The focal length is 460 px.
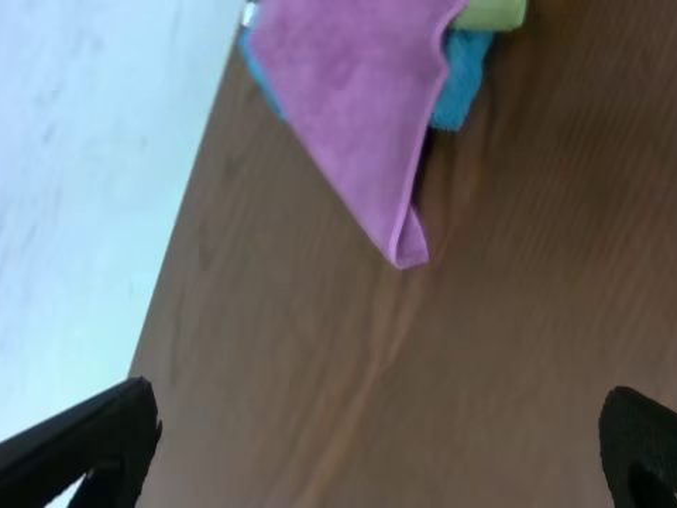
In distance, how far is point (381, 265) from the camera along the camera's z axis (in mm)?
307

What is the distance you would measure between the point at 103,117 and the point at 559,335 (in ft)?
1.564

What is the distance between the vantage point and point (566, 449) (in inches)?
8.24

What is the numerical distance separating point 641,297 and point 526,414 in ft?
0.264

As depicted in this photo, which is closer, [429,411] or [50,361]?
[429,411]

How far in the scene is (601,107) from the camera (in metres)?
0.211

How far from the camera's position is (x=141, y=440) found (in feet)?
0.307

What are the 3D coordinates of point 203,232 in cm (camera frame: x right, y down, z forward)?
(-14.0, -2.3, 49.5)

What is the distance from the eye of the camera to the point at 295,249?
0.377 metres

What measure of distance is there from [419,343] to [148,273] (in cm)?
41.9

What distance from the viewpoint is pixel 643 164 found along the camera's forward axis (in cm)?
19.5

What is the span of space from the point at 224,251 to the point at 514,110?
1.010 ft

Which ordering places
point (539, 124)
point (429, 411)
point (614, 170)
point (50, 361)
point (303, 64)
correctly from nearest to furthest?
point (614, 170)
point (539, 124)
point (429, 411)
point (303, 64)
point (50, 361)

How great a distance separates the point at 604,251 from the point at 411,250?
0.112 m

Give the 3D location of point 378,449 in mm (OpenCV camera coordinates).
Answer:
(27, 126, 294)

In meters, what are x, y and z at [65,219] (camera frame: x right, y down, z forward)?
(-0.290, -0.037, 0.512)

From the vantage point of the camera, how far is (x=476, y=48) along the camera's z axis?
25.2cm

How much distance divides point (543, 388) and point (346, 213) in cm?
17.9

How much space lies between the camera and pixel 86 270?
54.7cm

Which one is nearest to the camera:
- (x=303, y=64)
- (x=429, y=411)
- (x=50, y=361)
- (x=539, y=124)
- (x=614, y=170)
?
(x=614, y=170)

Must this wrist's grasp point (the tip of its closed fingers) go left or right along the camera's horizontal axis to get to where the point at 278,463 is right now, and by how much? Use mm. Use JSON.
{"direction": "left", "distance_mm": 54}

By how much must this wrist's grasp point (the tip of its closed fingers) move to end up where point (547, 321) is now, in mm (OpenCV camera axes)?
(98, -1, 127)

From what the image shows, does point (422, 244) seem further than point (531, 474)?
Yes

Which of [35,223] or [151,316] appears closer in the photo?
[35,223]

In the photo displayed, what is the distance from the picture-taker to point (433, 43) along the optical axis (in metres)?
0.250

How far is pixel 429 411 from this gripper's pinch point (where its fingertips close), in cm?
18.9

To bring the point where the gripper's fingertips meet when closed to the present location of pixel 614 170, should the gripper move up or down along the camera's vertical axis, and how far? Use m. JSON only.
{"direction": "up", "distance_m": 0.074}
